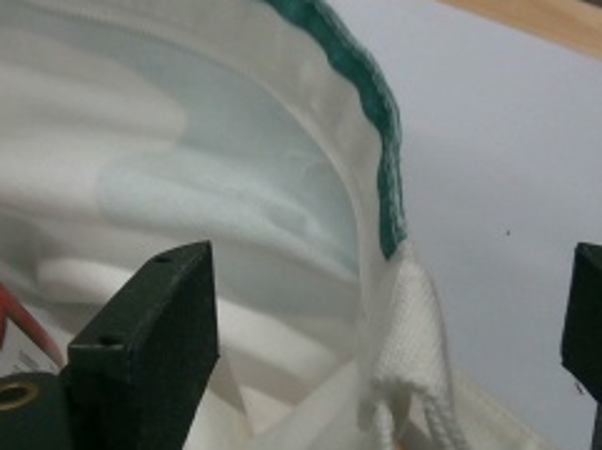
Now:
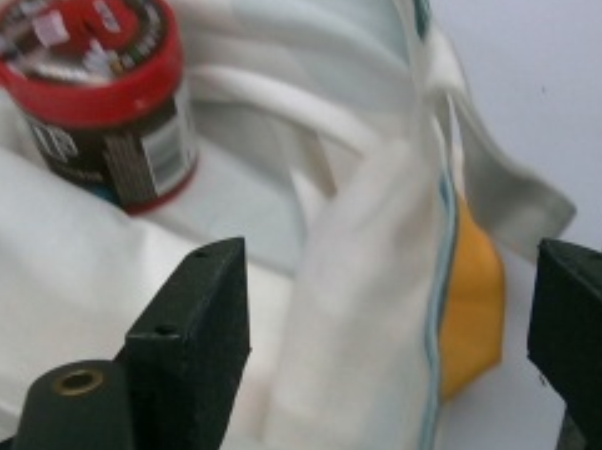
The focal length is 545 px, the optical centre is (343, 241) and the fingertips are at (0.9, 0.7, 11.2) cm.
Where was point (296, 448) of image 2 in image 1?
out of view
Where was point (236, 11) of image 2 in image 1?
[102, 210]
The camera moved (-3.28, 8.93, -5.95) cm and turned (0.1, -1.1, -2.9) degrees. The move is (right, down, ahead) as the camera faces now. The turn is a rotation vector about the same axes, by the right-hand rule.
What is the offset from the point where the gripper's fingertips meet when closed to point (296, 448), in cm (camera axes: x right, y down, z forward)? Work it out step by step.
In image 1: out of view, so can't triangulate
Depth by eye: about 16.5 cm
Right of the camera = (x - centre x) * depth / focal length = (296 - 343) * 16.5 / 545 = -1.4 cm
Down from the camera = (y - centre y) * depth / focal length = (448 - 241) * 16.5 / 545 = 6.3 cm
Offset = (right, down, depth) - fingertips = (-1.4, 6.3, 16.5) - (0.9, 0.7, 11.2) = (-2.3, 5.6, 5.3) cm
Between the fingers? no
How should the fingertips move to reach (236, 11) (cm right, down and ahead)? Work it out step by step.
In image 1: (102, 210)
Lens distortion: small
Corrected for the turn = (102, 210) rotated by (-0.1, 1.1, 2.9) degrees = (116, 199)
Parallax in y = 199 - 11 = 188 px
Pixels from centre = 199 - 241 = -42 px
Depth = (focal length * move down - pixels from centre * move ahead) / parallax = (545 * 8.93 - (-42) * (-5.95)) / 188 = (4866.85 - 249.9) / 188 = 4616.95 / 188 = 24.6 cm
Right of the camera = (x - centre x) * depth / focal length = (236 - 343) * 24.6 / 545 = -4.8 cm
Down from the camera = (y - centre y) * depth / focal length = (11 - 241) * 24.6 / 545 = -10.4 cm
Offset = (right, down, depth) - fingertips = (-4.8, -10.4, 24.6) - (0.9, 0.7, 11.2) = (-5.7, -11.1, 13.4) cm
Between the fingers? no
